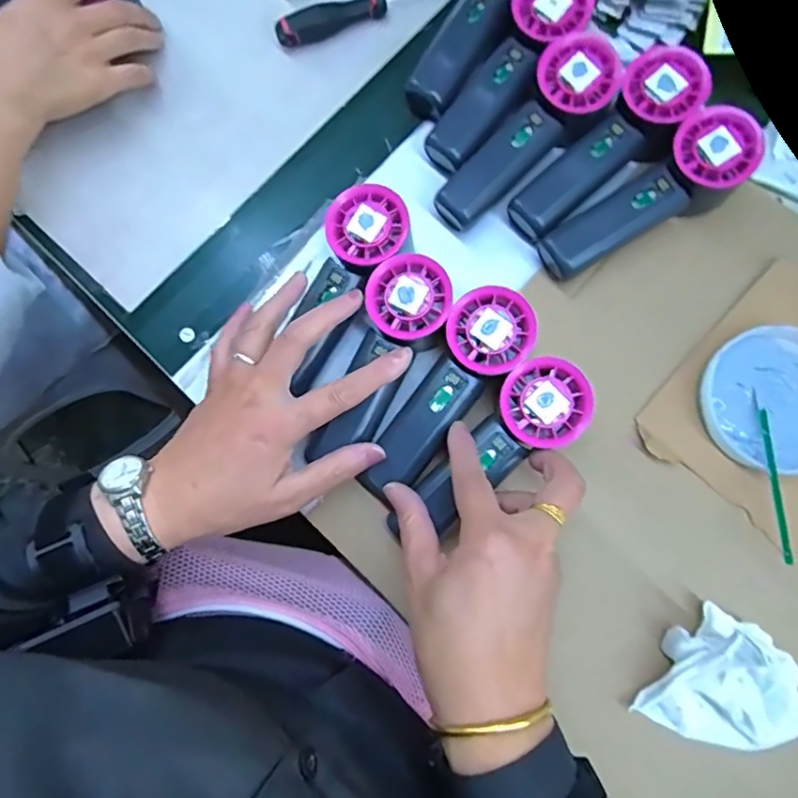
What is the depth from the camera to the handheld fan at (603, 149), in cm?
40.1
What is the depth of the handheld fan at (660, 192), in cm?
39.0
